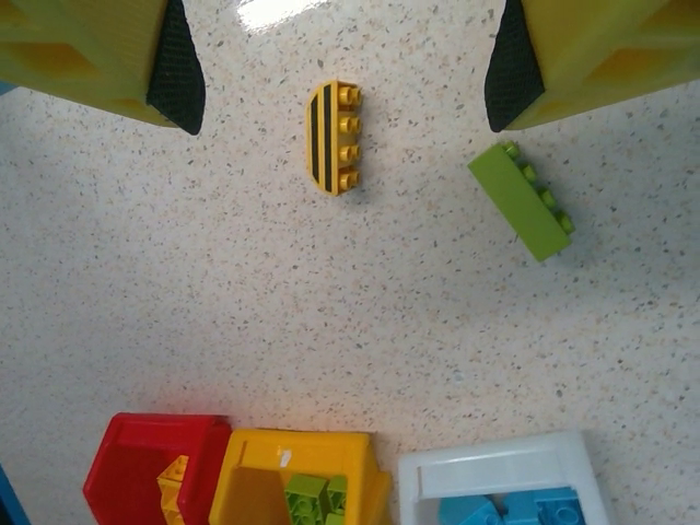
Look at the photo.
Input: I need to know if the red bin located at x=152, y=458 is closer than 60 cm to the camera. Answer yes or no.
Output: yes
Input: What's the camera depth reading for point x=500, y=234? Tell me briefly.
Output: The camera is separated from point x=500, y=234 by 25.4 cm.
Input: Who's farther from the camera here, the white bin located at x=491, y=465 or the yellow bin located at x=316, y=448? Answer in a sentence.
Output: Of the two, the white bin located at x=491, y=465 and the yellow bin located at x=316, y=448, the farther is the yellow bin.
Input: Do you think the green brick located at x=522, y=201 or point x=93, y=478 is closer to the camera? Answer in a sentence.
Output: Of point x=93, y=478 and the green brick located at x=522, y=201, the one nearer the lens is the green brick located at x=522, y=201.
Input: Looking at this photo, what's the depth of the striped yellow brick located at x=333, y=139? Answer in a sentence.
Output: The camera depth at the striped yellow brick located at x=333, y=139 is 23.9 cm.
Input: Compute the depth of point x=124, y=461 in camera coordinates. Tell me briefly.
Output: The depth of point x=124, y=461 is 39.4 cm.
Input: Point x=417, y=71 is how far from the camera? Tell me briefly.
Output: In camera coordinates, point x=417, y=71 has a depth of 24.2 cm.
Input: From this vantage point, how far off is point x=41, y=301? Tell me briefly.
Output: Along the camera's viewing axis, point x=41, y=301 is 43.4 cm out.
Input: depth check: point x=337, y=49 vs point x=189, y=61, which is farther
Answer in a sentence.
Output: Between point x=189, y=61 and point x=337, y=49, the one that lies farther from the camera is point x=337, y=49.
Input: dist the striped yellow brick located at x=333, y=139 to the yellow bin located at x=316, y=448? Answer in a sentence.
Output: Taking depth into account, the striped yellow brick located at x=333, y=139 and the yellow bin located at x=316, y=448 are 22.1 cm apart.
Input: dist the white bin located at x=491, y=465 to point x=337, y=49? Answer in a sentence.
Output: The actual distance between the white bin located at x=491, y=465 and point x=337, y=49 is close to 27.1 cm.
